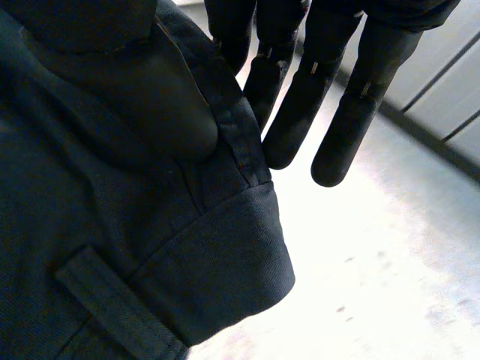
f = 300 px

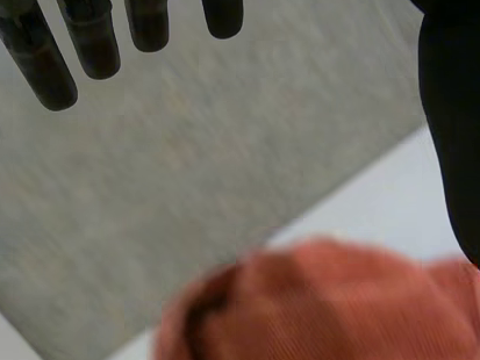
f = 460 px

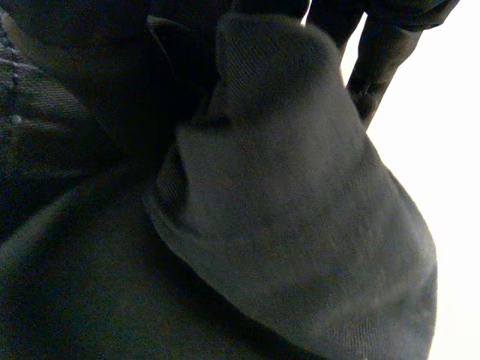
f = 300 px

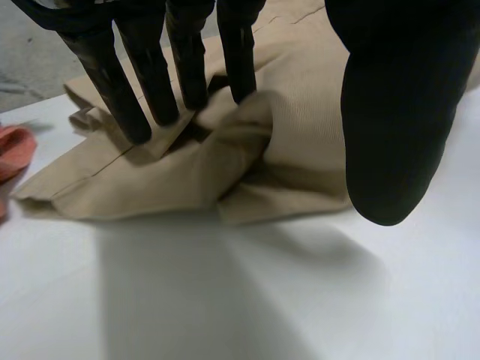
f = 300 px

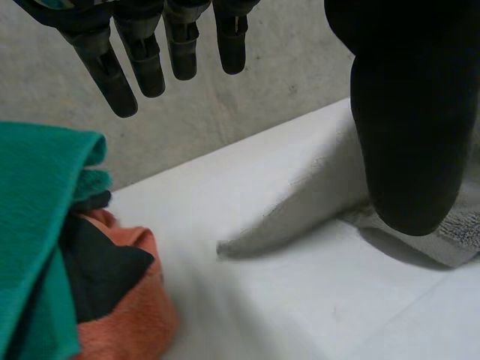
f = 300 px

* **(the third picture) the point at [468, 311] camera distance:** 44.5 cm
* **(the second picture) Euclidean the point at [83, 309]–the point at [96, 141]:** 19.4 cm
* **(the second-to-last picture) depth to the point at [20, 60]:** 52.2 cm
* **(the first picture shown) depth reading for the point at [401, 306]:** 68.8 cm
